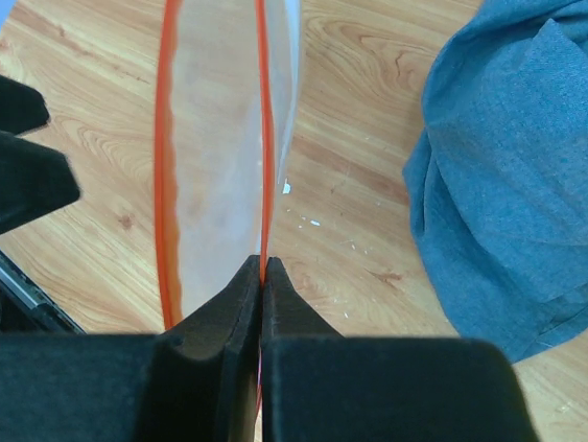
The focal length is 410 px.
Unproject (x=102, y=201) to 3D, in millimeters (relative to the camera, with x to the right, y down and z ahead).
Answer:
(-202, -21, 422)

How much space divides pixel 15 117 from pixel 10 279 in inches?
14.94

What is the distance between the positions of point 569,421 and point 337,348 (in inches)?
12.56

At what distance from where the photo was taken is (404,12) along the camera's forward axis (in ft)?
1.152

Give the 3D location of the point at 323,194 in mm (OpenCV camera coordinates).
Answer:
(25, -22, 348)

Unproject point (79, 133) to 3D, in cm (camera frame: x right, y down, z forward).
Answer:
(-24.3, -10.0, 44.9)

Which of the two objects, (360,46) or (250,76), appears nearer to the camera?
(360,46)

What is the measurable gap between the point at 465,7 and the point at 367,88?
101mm

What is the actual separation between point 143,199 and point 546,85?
35.0 cm

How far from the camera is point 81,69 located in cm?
46.5

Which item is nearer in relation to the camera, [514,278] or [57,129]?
[514,278]

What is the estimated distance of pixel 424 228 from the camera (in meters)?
0.277

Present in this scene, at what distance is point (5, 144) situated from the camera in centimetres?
8.3

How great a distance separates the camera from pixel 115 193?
0.419 meters

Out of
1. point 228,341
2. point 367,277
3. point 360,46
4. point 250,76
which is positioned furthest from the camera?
point 250,76

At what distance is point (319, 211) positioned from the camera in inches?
13.64

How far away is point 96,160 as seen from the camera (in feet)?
1.426

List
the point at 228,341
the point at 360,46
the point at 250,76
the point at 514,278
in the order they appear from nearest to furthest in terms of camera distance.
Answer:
1. the point at 228,341
2. the point at 514,278
3. the point at 360,46
4. the point at 250,76

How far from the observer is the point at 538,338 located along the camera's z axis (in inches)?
10.82

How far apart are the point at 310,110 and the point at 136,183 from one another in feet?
0.635

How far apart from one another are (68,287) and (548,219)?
1.405ft

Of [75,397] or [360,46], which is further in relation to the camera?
[360,46]

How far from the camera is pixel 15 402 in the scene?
30 mm
